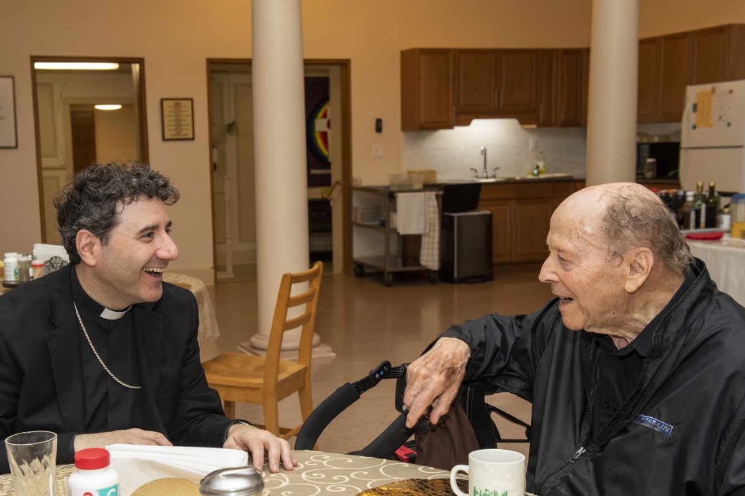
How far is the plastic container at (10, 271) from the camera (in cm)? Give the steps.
Edge pixels: (11, 252), (11, 285)
Actual size ~ 15.3 cm
Size in the image = 285 - 252 = 33 px
Focal length ~ 910 px
Distance from the camera = focal length * actual size / size in the image = 910 * 15.3 / 33 = 421.9 cm
